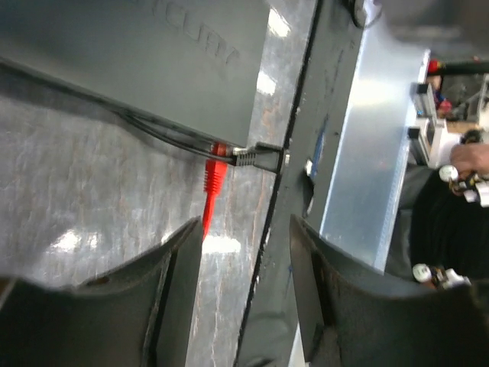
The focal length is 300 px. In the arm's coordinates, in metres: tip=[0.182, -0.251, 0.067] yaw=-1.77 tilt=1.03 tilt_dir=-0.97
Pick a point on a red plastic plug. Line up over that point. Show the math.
Red plastic plug: at (216, 170)
Going straight down, the gripper lands at: (167, 198)
Gap right in the picture ~ 0.025 m
Gap up in the picture ~ 0.017 m
Picture right, in the arm's axes = (cos(yaw), sin(yaw)) = (cos(-1.77), sin(-1.77)) = (-0.198, -0.980)
Picture up, in the arm's axes = (-sin(yaw), cos(yaw)) = (0.980, -0.198)
Move = gap right * picture right + gap up * picture up = 0.025 * (-0.198, -0.980) + 0.017 * (0.980, -0.198) = (0.012, -0.028) m
Goal = tip + move = (0.182, -0.251) + (0.012, -0.028) = (0.194, -0.279) m
Length of the move = sqrt(0.012**2 + (-0.028)**2) = 0.030 m
Lined up already (within 0.02 m)? 0.030 >= 0.02, so no
